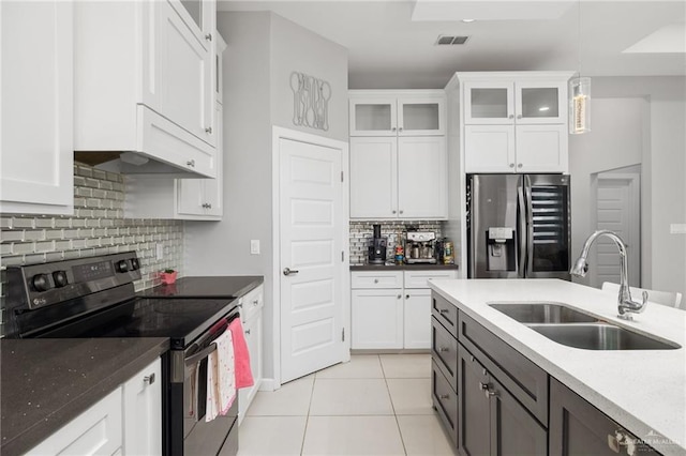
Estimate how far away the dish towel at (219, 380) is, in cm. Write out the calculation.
Endpoints: (227, 328), (223, 415)
Real size ~ 37.4 cm
Apparent size = sqrt((227 - 223)**2 + (415 - 328)**2) = 87 px
Focal length ~ 380 px
Depth = focal length * real size / apparent size = 380 * 37.4 / 87 = 163.4 cm
